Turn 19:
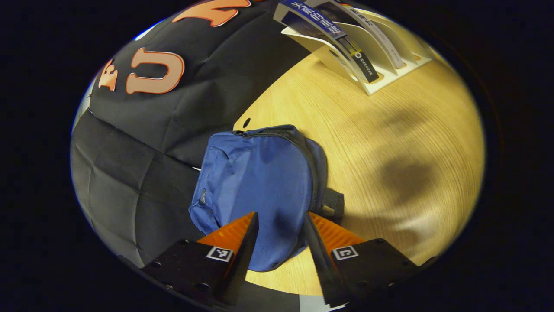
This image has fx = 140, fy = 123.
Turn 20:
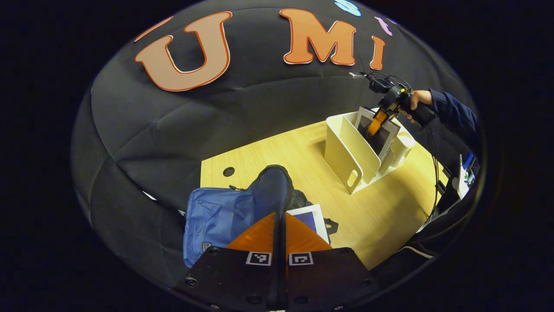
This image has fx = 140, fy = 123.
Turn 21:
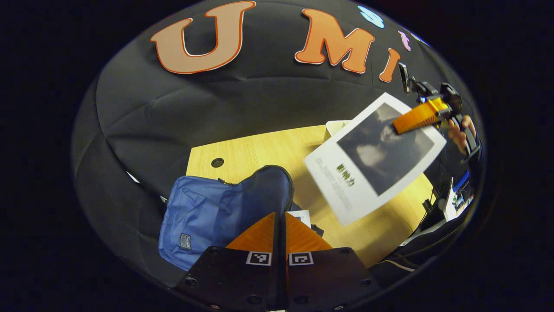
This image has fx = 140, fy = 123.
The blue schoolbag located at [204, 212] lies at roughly 0.29 m from the camera.
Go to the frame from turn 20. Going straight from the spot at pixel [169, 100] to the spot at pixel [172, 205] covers 0.63 m.
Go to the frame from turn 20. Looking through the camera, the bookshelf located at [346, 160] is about 0.39 m away.
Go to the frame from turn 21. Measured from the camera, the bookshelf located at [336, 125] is 0.44 m away.
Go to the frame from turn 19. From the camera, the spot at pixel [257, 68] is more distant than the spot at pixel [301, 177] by 0.30 m.
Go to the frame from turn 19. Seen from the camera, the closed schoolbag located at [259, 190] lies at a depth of 0.21 m.
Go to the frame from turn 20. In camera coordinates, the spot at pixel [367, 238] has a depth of 0.29 m.
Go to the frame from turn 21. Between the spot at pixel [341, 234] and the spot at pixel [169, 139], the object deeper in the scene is the spot at pixel [169, 139].
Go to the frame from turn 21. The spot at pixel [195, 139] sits 0.56 m from the camera.
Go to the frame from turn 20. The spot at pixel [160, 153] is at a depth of 0.45 m.
